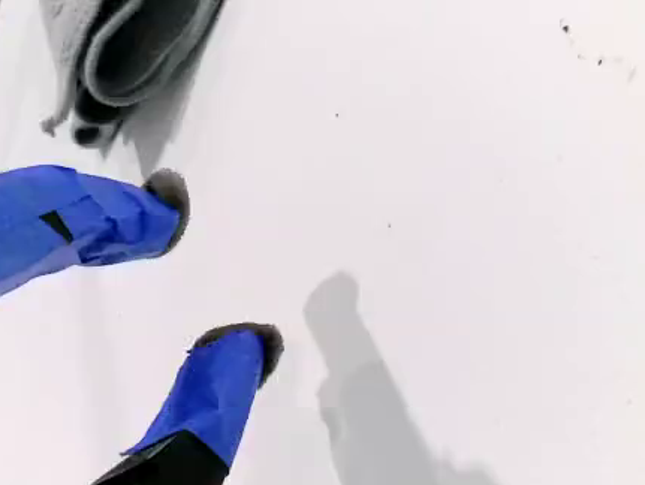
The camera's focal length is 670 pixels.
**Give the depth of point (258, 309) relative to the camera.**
16.2 centimetres

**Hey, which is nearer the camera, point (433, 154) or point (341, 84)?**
point (433, 154)

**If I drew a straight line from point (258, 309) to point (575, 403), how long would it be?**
8.3 centimetres

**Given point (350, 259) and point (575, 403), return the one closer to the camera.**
point (575, 403)

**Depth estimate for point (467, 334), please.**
11.5 centimetres

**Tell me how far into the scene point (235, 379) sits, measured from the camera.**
11.9 centimetres

